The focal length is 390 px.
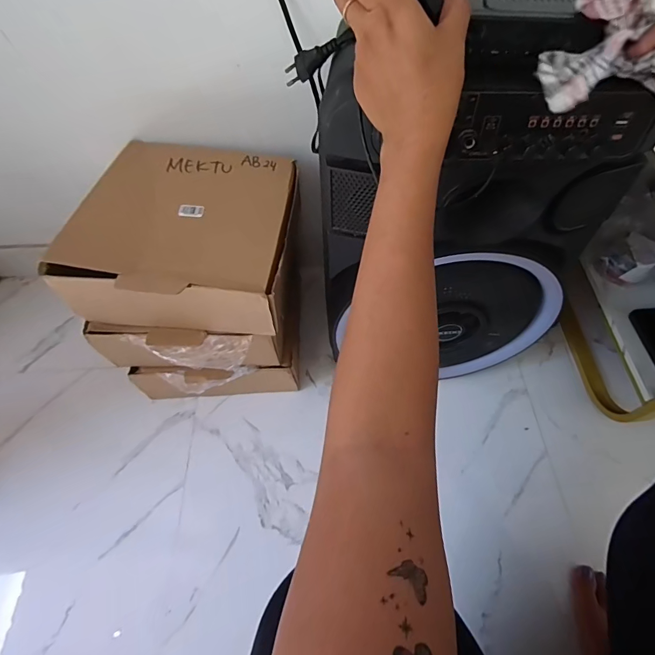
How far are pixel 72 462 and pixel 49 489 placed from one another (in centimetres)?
4.6

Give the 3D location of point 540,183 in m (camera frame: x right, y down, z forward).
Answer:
(0.216, -0.146, 0.370)

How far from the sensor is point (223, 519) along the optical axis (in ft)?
2.05

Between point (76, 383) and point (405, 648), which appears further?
point (76, 383)

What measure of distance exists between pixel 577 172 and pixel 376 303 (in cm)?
25.8

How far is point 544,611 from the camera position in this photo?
1.785 ft

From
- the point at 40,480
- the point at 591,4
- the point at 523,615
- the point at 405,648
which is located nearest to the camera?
the point at 405,648

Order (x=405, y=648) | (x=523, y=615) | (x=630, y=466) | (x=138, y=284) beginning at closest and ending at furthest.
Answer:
1. (x=405, y=648)
2. (x=138, y=284)
3. (x=523, y=615)
4. (x=630, y=466)

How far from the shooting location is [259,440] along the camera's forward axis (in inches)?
27.16

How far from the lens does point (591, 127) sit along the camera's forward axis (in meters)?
0.31

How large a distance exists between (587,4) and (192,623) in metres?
0.79

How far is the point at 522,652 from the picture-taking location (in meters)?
0.53

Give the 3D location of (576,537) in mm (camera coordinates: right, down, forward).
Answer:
(383, 321, 586)

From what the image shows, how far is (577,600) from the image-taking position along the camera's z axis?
54.5 centimetres

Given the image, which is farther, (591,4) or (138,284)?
(138,284)

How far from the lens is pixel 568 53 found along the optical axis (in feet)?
0.94

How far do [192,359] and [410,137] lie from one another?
1.311 feet

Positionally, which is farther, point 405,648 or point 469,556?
point 469,556

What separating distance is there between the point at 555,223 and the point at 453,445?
1.300 feet

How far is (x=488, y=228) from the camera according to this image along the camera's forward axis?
1.368ft

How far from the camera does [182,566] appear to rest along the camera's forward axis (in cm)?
59.6

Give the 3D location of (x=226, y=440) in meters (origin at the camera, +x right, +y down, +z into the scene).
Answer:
(-0.164, 0.185, 0.691)

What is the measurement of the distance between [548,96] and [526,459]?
1.885ft
